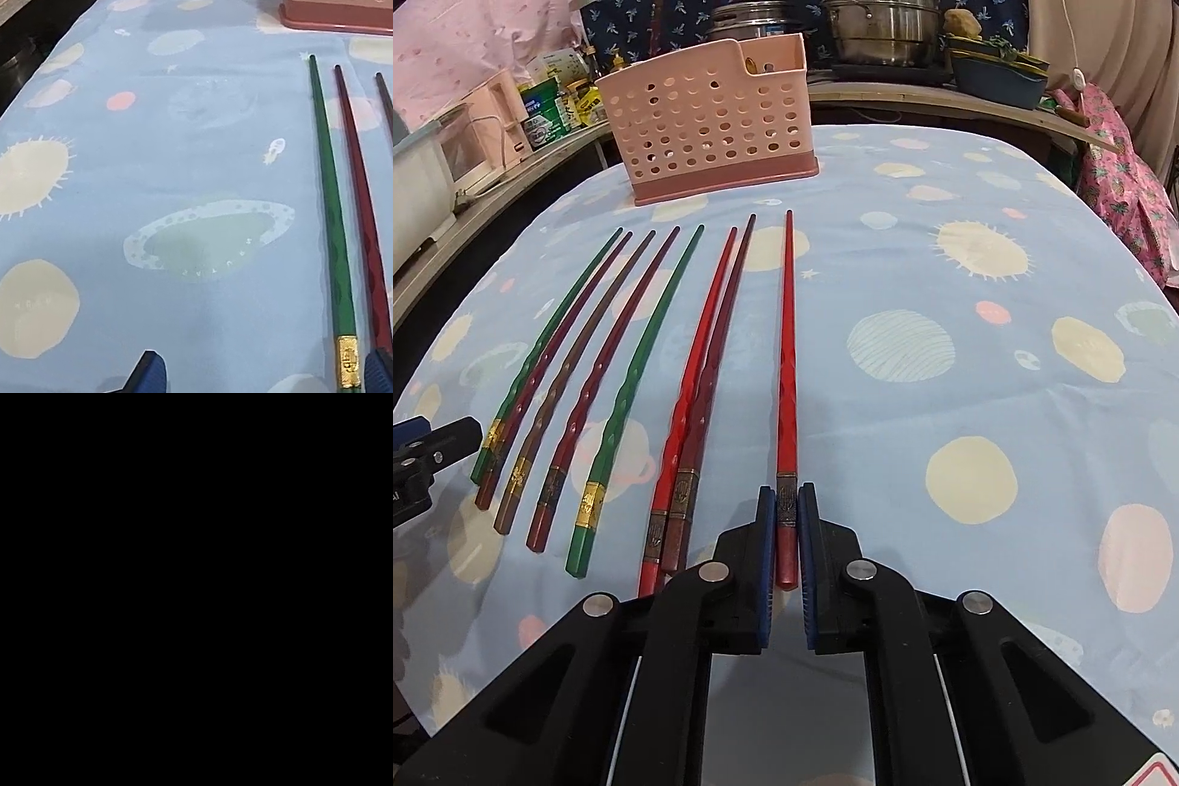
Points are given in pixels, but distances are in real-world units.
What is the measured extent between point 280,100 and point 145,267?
130 millimetres

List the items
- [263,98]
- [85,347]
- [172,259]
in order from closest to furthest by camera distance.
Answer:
[85,347] → [172,259] → [263,98]

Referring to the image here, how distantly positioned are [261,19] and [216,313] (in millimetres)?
265

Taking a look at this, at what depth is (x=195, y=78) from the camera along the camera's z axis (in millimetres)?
263

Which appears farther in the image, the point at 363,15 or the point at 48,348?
the point at 363,15

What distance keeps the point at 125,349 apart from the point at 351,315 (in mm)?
88

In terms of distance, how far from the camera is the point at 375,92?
229 millimetres

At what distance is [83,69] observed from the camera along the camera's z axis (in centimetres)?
30.2

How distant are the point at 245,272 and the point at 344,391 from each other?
0.06 meters

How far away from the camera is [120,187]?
203mm

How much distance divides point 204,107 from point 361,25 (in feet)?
0.54

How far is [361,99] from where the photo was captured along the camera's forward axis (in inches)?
8.86

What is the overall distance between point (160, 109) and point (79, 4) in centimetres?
49.6

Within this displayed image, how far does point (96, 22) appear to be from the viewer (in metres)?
0.37

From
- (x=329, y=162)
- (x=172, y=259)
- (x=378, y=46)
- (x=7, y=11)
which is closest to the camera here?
(x=172, y=259)

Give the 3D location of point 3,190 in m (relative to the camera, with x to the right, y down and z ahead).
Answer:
(-0.117, -0.007, 0.221)

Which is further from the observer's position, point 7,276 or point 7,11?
point 7,11

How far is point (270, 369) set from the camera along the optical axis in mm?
131

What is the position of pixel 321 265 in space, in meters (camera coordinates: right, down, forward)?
(0.050, 0.028, 0.155)

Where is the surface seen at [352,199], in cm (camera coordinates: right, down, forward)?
(7.2, 0.0, 17.6)

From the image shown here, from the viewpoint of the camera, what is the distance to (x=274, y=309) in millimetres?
146

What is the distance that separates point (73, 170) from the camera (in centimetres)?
21.9

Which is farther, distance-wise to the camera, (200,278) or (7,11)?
(7,11)
